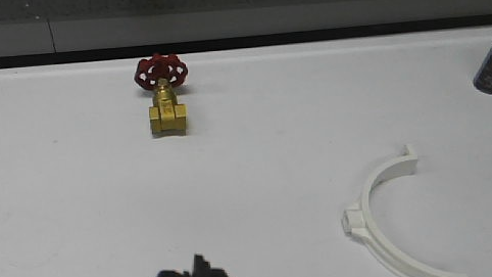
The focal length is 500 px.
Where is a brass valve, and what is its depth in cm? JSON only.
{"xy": [166, 113], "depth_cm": 45.9}
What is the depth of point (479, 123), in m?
0.477
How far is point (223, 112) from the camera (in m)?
0.490
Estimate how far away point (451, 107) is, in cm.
49.1
